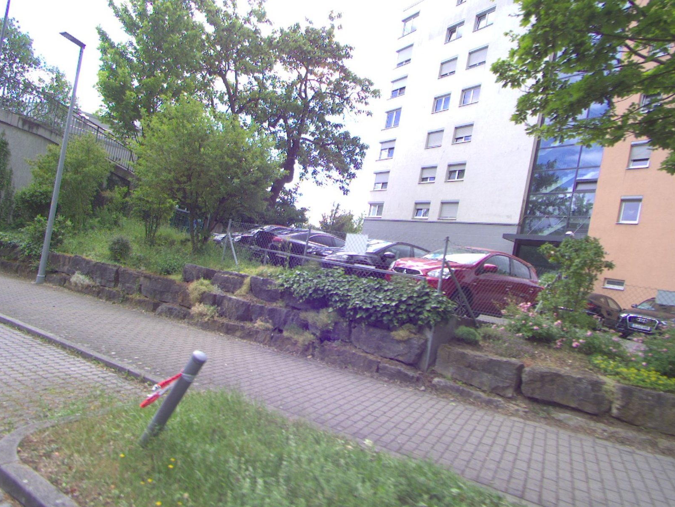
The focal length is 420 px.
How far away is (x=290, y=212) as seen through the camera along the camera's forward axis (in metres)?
24.6

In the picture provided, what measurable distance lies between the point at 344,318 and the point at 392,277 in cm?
155

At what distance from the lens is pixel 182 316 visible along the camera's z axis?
26.2 feet

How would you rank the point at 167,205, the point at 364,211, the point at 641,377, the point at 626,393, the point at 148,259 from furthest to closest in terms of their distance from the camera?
the point at 364,211, the point at 167,205, the point at 148,259, the point at 641,377, the point at 626,393

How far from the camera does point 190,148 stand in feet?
34.4

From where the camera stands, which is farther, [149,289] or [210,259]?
[210,259]

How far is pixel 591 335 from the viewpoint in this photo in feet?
19.3

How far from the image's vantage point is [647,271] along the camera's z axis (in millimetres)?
20657

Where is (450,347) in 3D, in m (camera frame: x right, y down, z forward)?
(1.54, 1.24, 5.75)

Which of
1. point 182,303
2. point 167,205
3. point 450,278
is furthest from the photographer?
point 167,205

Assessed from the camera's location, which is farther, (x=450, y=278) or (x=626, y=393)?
(x=450, y=278)

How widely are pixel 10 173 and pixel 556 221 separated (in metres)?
31.2

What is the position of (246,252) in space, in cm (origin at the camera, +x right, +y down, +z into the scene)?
(-240, -1, 1083)

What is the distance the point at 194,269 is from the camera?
8.48 meters

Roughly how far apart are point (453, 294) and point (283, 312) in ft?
9.84

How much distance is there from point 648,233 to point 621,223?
131 centimetres

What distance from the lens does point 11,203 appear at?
51.6 feet

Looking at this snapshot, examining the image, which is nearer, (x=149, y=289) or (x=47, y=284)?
(x=149, y=289)

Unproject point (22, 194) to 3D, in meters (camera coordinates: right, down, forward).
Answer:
(-10.94, -1.98, 13.95)

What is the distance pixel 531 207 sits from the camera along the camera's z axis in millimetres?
28498

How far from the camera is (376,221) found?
37.0 m

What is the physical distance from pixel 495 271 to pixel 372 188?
31111 millimetres

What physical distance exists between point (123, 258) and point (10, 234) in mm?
5508
